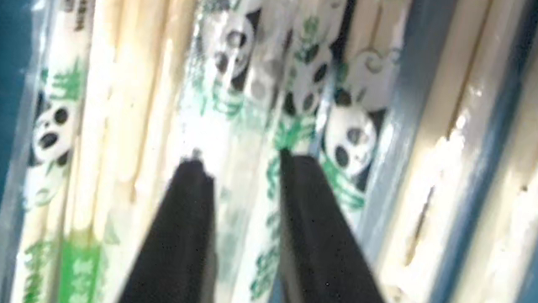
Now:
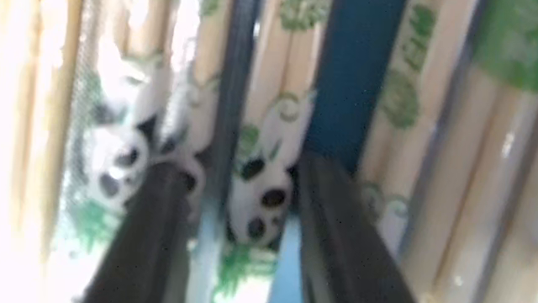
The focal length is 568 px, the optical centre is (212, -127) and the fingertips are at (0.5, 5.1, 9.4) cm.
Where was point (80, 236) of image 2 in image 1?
[197, 100]
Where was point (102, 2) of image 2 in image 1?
out of view
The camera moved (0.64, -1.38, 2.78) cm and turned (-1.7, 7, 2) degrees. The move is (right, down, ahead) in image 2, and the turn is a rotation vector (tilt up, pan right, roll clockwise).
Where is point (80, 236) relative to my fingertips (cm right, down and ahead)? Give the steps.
Same point in image 1: (197, 100)
Lens distortion: small
Without the rotation = (197, 100) rotated by (1.7, -7, -2) degrees = (135, 84)
Parallax in y = 84 − 236 = -152 px
Pixels from centre = 84 − (-127) = 211 px
Depth = (focal length × move down − pixels from centre × move ahead) ÷ parallax = (568 × (-1.38) − 211 × 2.78) ÷ (-152) = (-783.84 − 586.58) ÷ (-152) = -1370.42 ÷ (-152) = 9.0 cm
Right of the camera ≈ -2.1 cm
Down from the camera ≈ 5.4 cm
Offset = (right, down, depth) − fingertips = (-2.1, 5.4, 9.0) − (0.5, 5.1, 9.4) = (-2.6, 0.3, -0.4) cm
If I closed now, would that point be between the fingertips? maybe
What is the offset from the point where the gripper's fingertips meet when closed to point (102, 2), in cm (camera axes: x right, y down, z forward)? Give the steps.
Same point in image 1: out of view, so can't triangulate
Depth ≈ 8.4 cm
Right of the camera = (x − centre x) × depth ÷ focal length = (102 − 212) × 8.4 ÷ 568 = -1.6 cm
Down from the camera = (y − centre y) × depth ÷ focal length = (2 − (-127)) × 8.4 ÷ 568 = 1.9 cm
Offset = (right, down, depth) − fingertips = (-1.6, 1.9, 8.4) − (0.5, 5.1, 9.4) = (-2.1, -3.2, -1.0) cm
If I closed now, would that point be between the fingertips? no
